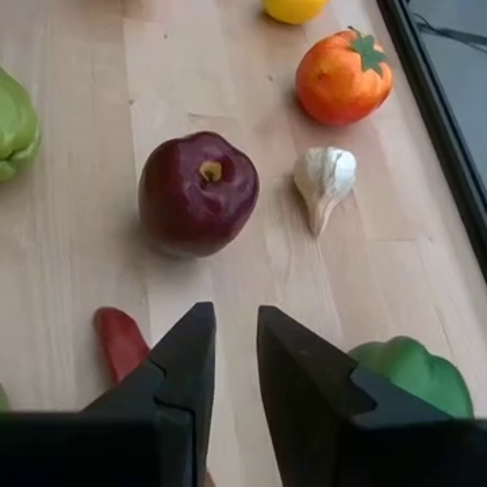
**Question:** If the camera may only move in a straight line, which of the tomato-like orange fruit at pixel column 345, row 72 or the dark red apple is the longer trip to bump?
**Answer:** the tomato-like orange fruit

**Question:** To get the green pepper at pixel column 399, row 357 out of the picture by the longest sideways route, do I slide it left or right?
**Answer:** left

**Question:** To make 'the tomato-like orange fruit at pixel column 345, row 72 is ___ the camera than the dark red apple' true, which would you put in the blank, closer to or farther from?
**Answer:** farther from

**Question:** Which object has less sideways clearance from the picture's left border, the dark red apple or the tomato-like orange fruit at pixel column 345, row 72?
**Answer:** the dark red apple

